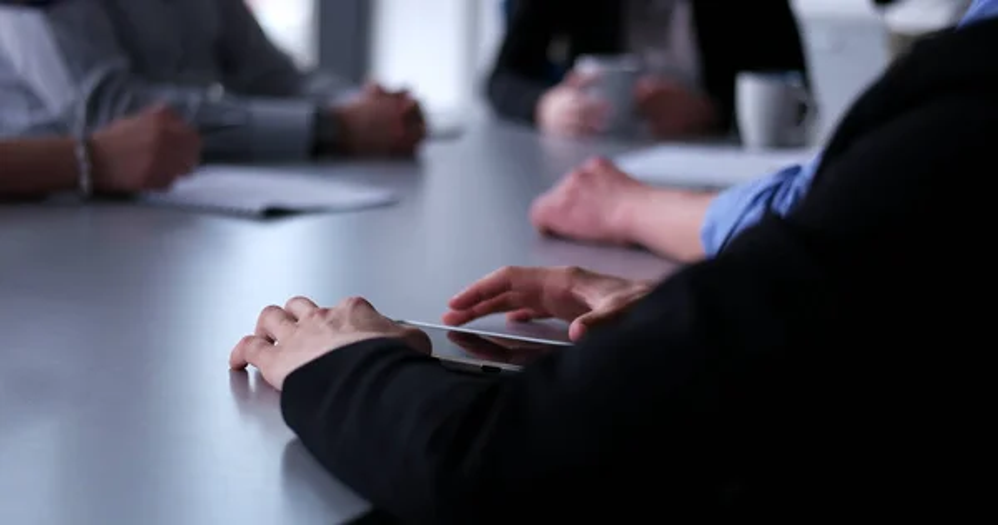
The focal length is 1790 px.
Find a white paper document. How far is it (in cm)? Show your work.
Pixel: (265, 193)
Edge pixels: (142, 196), (395, 200)
Size in the image = √((395 - 142)² + (200 - 196)²) = 253 px
Real size ≈ 25.2 cm
Depth = focal length · real size / size in the image = 1790 · 25.2 / 253 = 178.3 cm
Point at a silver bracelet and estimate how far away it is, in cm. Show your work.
Pixel: (83, 166)
Edge pixels: (82, 135), (85, 198)
Size in the image = √((85 - 82)² + (198 - 135)²) = 63 px
Real size ≈ 6.2 cm
Depth = focal length · real size / size in the image = 1790 · 6.2 / 63 = 176.2 cm
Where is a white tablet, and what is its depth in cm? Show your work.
Pixel: (486, 348)
Edge pixels: (400, 321), (568, 346)
Size in the image = √((568 - 400)² + (346 - 321)²) = 170 px
Real size ≈ 11.6 cm
Depth = focal length · real size / size in the image = 1790 · 11.6 / 170 = 122.1 cm
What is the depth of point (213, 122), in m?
2.096
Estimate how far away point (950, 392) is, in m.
1.012
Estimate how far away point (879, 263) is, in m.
1.008
